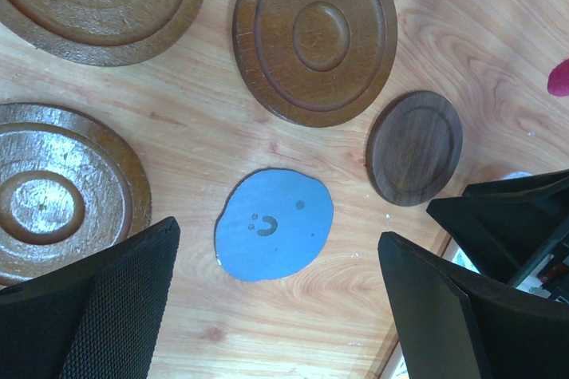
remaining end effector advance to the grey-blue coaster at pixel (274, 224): 5 centimetres
